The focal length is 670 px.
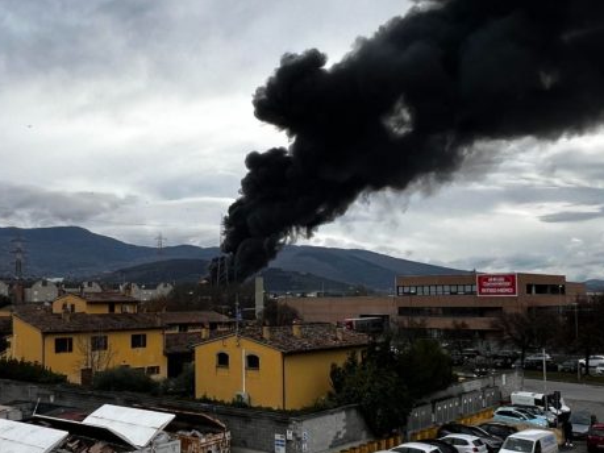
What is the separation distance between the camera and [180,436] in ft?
80.7

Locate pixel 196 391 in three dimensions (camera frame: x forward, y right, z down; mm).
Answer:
(32539, -5210, 8153)

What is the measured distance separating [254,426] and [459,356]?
145ft

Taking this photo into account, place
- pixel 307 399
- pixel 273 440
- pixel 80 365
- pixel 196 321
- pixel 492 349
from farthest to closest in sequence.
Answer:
pixel 492 349 > pixel 196 321 > pixel 80 365 > pixel 307 399 > pixel 273 440

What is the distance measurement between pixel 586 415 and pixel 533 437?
37.7 ft

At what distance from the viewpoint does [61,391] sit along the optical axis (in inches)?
1247

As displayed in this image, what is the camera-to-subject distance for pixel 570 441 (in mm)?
32244

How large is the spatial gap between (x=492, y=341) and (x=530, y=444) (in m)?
57.9

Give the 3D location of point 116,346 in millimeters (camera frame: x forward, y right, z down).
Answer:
(41769, -11881, 7730)

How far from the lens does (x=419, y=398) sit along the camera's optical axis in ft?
106

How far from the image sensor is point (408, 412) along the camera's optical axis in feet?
98.2

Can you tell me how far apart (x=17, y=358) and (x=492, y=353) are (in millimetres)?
51862

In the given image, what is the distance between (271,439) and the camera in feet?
82.7

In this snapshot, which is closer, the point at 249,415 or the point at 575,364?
the point at 249,415

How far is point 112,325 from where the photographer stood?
41.7 m

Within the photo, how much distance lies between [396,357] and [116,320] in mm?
19657

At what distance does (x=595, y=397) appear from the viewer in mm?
48174

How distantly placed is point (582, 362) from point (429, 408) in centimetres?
3927

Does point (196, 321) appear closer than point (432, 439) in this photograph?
No

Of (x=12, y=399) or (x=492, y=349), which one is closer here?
(x=12, y=399)

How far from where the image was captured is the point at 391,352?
31.9 m

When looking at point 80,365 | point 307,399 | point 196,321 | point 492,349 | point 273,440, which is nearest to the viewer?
point 273,440

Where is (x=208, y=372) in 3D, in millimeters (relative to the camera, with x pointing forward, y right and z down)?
(31995, -4545, 7051)
